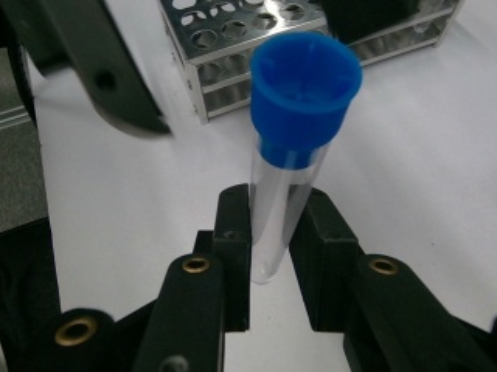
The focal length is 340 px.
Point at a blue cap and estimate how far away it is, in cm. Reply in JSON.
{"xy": [305, 68], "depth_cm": 5.3}
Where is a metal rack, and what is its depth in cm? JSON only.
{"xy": [216, 28], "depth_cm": 24.5}
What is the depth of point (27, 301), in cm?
33.9
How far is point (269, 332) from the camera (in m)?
0.216
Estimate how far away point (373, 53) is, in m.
0.305
